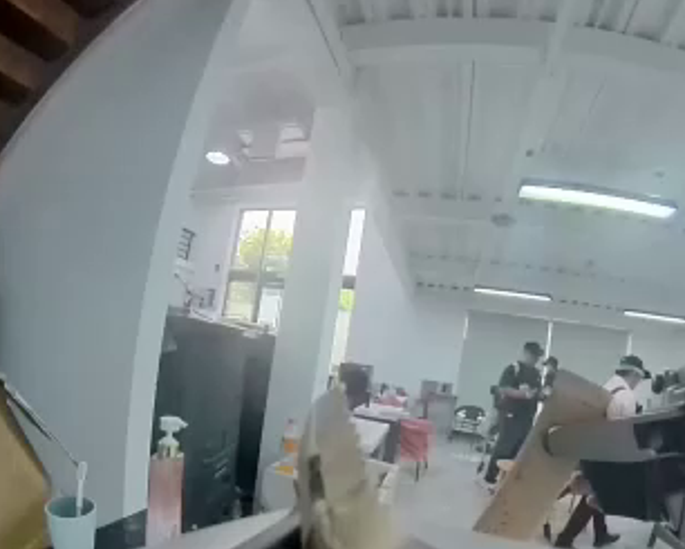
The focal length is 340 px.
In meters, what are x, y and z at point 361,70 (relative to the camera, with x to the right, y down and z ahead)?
(0.119, -1.221, 1.941)

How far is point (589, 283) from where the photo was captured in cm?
437.4

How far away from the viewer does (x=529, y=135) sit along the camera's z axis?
2133 millimetres

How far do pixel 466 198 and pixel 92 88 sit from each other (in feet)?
10.30

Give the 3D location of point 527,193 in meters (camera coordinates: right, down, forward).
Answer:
(1.349, -0.631, 2.368)

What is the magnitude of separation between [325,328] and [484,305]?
3.91 meters

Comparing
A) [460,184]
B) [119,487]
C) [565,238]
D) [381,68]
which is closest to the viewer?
[119,487]

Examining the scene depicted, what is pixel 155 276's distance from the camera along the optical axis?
2.941 ft

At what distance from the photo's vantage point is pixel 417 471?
3363 millimetres

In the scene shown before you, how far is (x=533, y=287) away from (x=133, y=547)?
523.3cm

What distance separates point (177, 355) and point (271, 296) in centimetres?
313.8

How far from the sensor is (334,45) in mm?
1577

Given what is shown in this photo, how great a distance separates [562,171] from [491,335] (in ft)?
9.60

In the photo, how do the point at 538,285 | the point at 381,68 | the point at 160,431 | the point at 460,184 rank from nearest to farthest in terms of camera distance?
1. the point at 160,431
2. the point at 381,68
3. the point at 460,184
4. the point at 538,285

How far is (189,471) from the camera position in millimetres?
1027

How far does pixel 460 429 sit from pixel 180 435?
4.75 meters

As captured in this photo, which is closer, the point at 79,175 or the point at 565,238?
the point at 79,175

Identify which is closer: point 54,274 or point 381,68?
point 54,274

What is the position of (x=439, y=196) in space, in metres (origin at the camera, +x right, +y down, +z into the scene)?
(0.990, -0.819, 3.453)

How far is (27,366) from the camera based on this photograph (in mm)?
977

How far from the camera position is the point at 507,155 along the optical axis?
8.403ft

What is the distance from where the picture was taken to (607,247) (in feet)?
11.78

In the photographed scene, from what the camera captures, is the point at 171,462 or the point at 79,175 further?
the point at 79,175
